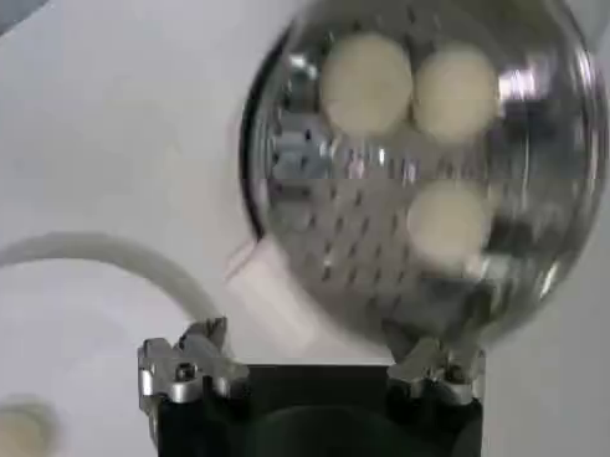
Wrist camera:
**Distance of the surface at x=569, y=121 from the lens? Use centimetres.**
35.9

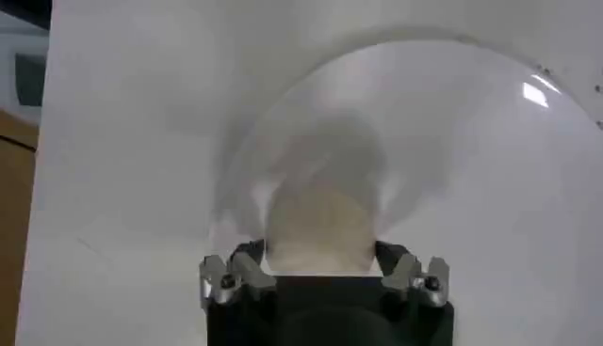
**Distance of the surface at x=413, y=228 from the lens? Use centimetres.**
24.9

